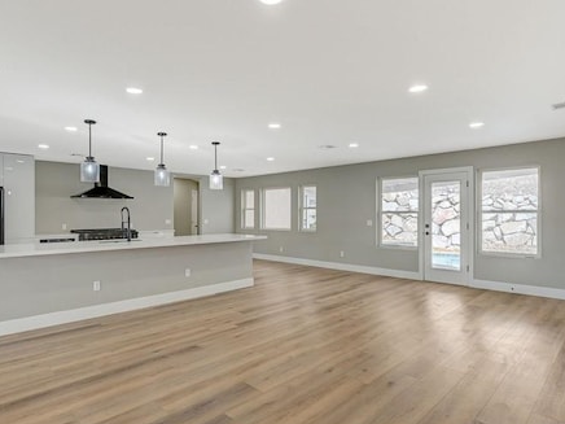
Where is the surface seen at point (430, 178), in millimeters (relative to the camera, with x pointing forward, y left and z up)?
(7057, -2877, 654)

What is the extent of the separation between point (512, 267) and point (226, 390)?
18.1 feet

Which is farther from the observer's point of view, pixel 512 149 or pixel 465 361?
pixel 512 149

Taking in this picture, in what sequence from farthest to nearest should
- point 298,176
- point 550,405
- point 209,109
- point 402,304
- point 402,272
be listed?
point 298,176 → point 402,272 → point 402,304 → point 209,109 → point 550,405

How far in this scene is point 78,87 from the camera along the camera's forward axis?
320 centimetres

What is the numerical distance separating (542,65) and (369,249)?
5455mm

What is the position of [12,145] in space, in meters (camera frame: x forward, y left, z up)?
(5.78, 4.57, 1.11)

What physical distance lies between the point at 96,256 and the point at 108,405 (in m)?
2.60

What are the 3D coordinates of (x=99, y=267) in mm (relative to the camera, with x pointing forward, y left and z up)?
(4542, 2417, -734)

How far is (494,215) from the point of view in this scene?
6284mm

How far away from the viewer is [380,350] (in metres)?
3.45

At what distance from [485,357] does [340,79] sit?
112 inches

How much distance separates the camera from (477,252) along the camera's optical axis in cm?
644

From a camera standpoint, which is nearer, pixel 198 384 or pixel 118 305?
pixel 198 384

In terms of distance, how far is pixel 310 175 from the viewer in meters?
9.30

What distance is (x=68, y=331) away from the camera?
3890 millimetres

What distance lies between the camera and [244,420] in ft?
7.41

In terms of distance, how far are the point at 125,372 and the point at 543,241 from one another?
6.25m

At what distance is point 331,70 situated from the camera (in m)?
2.95

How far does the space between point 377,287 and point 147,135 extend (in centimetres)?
465

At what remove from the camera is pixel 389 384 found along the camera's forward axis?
9.14 ft

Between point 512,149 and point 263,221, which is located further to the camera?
point 263,221

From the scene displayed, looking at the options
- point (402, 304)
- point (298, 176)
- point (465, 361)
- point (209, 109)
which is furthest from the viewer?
point (298, 176)
